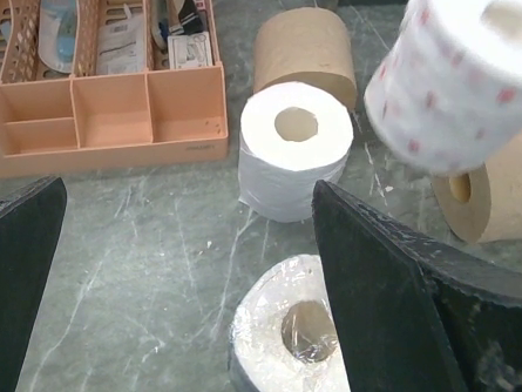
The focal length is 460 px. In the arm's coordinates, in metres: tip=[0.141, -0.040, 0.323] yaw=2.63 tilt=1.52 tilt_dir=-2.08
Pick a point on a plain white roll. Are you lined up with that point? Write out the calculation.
Plain white roll: pixel (295, 149)
Where the gripper would land if lowered straight down: (216, 373)
Error right in the picture ≈ 0.072 m
Error up in the picture ≈ 0.166 m
Picture right, in the arm's axes = (cos(yaw), sin(yaw)) = (cos(2.63), sin(2.63)) = (-0.872, 0.490)
Picture up, in the arm's axes = (-sin(yaw), cos(yaw)) = (-0.490, -0.872)
Move = error right × picture right + error up × picture up = 0.072 × (-0.872, 0.490) + 0.166 × (-0.490, -0.872) = (-0.144, -0.109) m
Target = tip + move = (0.141, -0.040) + (-0.144, -0.109) = (-0.003, -0.149) m
Length of the move = √((-0.144)² + (-0.109)²) = 0.181 m
Lined up (within 0.02 m)? 0.181 ≥ 0.02, so no
